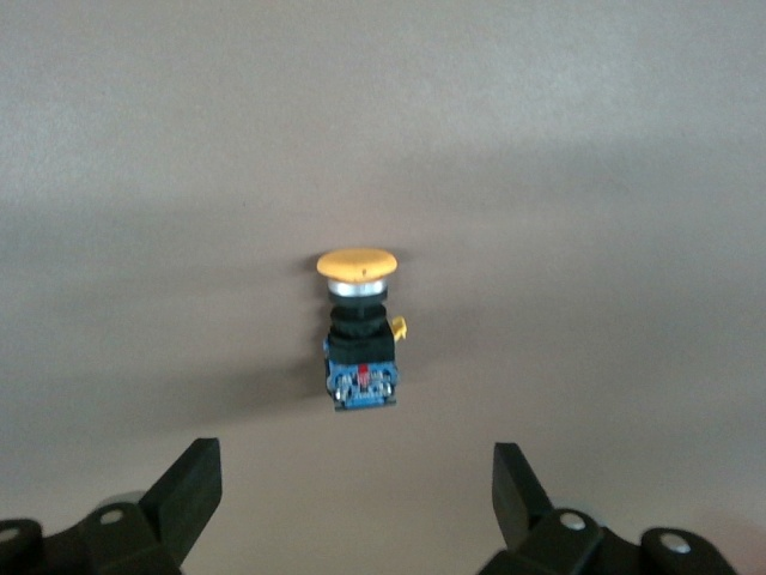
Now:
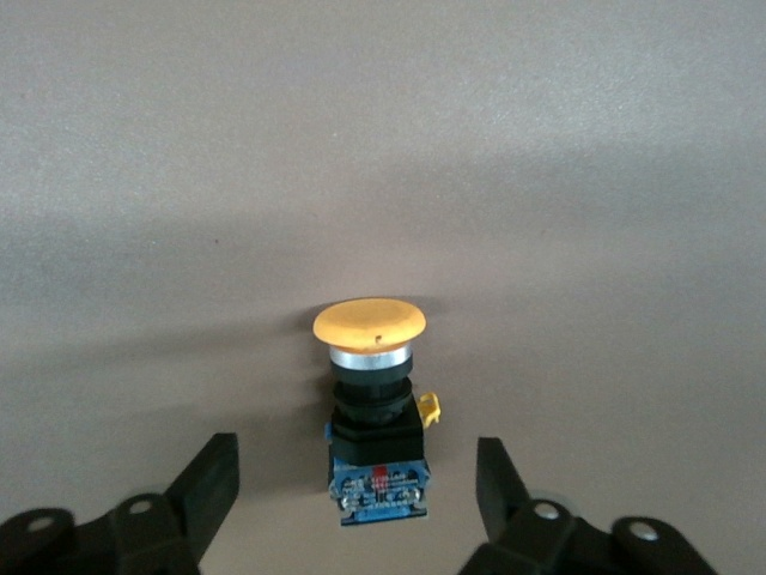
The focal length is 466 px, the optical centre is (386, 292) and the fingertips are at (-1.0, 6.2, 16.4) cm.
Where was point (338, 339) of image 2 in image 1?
[335, 272]
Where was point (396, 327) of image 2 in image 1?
[378, 265]
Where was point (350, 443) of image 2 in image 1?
[342, 350]
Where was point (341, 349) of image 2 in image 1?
[336, 280]
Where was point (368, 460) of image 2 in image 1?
[355, 361]
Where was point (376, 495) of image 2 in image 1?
[360, 387]
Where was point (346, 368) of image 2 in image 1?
[339, 294]
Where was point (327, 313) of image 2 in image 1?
[326, 256]
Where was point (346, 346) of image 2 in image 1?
[340, 277]
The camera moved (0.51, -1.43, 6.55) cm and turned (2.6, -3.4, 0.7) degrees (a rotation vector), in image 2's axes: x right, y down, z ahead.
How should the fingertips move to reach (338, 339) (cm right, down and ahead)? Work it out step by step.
Match in image 1: (335, 272)
Lens distortion: small
Without the rotation = (335, 272) rotated by (-2.6, 3.4, -0.7) degrees = (363, 294)
Parallax in y = 294 - 339 = -45 px
Pixels from centre = 294 - 292 = 2 px
Depth = (focal length * move down - pixels from centre * move ahead) / parallax = (466 * (-1.43) - 2 * 6.55) / (-45) = (-666.38 - 13.1) / (-45) = -679.48 / (-45) = 15.1 cm
Right of the camera = (x - centre x) * depth / focal length = (338 - 386) * 15.1 / 466 = -1.6 cm
Down from the camera = (y - centre y) * depth / focal length = (339 - 292) * 15.1 / 466 = 1.5 cm
Offset = (right, down, depth) - fingertips = (-1.6, 1.5, 15.1) - (-1.0, 6.2, 16.4) = (-0.6, -4.7, -1.3) cm
Is that point where the fingertips would close? no
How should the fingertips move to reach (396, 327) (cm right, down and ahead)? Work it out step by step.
Match in image 1: (378, 265)
Lens distortion: small
Without the rotation = (378, 265) rotated by (-2.6, 3.4, -0.7) degrees = (405, 286)
Parallax in y = 286 - 327 = -41 px
Pixels from centre = 286 - 292 = -6 px
Depth = (focal length * move down - pixels from centre * move ahead) / parallax = (466 * (-1.43) - (-6) * 6.55) / (-41) = (-666.38 - (-39.3)) / (-41) = -627.08 / (-41) = 15.3 cm
Right of the camera = (x - centre x) * depth / focal length = (396 - 386) * 15.3 / 466 = 0.3 cm
Down from the camera = (y - centre y) * depth / focal length = (327 - 292) * 15.3 / 466 = 1.1 cm
Offset = (right, down, depth) - fingertips = (0.3, 1.1, 15.3) - (-1.0, 6.2, 16.4) = (1.3, -5.1, -1.1) cm
Is that point where the fingertips would close? no
